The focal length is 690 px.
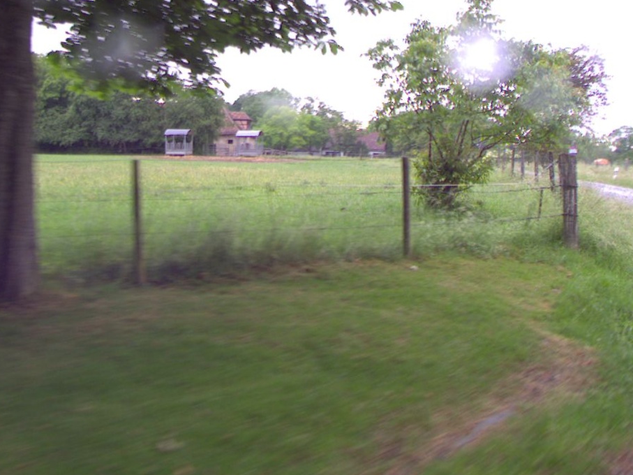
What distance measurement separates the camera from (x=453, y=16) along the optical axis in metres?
12.6

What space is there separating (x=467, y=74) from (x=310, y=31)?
19.6 feet

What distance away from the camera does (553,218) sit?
35.1 ft

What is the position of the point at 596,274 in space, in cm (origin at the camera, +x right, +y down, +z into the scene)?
(318, 38, 871)

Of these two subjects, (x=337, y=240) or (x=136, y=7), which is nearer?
(x=136, y=7)

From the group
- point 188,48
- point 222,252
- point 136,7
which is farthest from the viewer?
point 222,252

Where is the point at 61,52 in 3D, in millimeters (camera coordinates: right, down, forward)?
(-3403, -2362, 8730)

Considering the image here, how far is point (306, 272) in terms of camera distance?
8176 millimetres

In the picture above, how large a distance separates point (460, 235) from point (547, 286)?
5.43 ft

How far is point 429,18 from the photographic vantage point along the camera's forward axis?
48.8ft

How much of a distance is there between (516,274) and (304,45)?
3876 millimetres

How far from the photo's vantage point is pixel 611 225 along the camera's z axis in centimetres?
1093

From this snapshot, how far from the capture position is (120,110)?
74.2 meters

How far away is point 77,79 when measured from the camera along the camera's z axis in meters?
9.94

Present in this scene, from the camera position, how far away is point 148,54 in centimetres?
856

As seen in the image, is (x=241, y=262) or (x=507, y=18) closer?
(x=241, y=262)

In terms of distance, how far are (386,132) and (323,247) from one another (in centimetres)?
468

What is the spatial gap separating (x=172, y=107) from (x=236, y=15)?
6796 cm

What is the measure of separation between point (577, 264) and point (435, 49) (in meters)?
4.99

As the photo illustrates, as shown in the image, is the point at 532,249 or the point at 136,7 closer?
the point at 136,7

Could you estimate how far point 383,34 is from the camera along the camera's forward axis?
45.8ft

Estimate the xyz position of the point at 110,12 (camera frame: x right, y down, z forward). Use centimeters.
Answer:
(-243, -256, 780)

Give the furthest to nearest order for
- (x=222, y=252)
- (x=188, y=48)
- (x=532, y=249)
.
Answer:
(x=532, y=249), (x=222, y=252), (x=188, y=48)
